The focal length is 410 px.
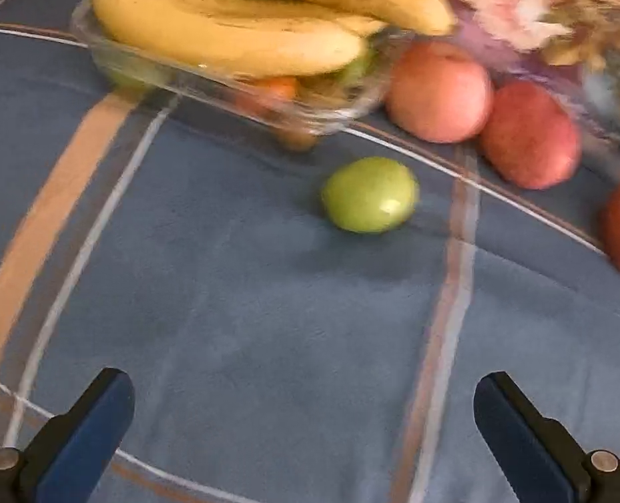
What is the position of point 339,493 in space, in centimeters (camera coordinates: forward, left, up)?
(17.0, -1.5, -11.4)

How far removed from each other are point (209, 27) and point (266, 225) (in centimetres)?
10.7

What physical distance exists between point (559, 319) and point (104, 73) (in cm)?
34.1

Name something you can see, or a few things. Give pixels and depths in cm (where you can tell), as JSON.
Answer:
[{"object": "glass dish", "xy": [227, 86]}, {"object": "green fruit", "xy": [369, 194], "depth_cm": 20.2}]

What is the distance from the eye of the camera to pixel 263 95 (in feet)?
0.622

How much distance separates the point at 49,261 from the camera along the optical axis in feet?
0.584

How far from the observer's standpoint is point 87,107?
21.6cm

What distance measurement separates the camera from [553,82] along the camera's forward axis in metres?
0.261

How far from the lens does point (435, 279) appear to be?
22.3 cm

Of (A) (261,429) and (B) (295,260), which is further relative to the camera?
(B) (295,260)

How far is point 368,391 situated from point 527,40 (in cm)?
26.4

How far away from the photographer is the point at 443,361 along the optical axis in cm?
20.6

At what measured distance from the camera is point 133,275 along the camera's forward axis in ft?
0.614

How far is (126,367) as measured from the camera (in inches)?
6.70

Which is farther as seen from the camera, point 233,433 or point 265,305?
point 265,305

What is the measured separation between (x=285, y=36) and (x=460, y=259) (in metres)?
0.158

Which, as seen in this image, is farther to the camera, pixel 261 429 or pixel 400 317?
pixel 400 317

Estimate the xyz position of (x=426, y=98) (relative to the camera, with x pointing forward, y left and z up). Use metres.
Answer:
(0.231, -0.071, 0.093)
